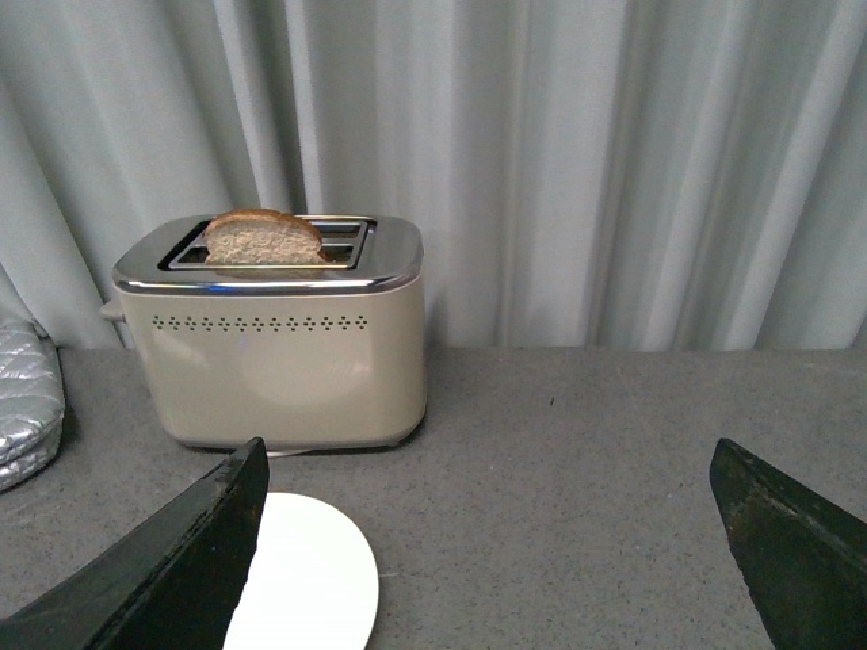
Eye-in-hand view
Query: the bread less than 0.7 m from the end effector fingertips
Format: JSON
Result: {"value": true}
Query: Would the gripper still be short of the toaster after advancing 0.6 m in the direction it points? Format: JSON
Result: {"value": false}
Query: You're trying to reach the toaster. Move left or right? Format: JSON
Result: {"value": "left"}
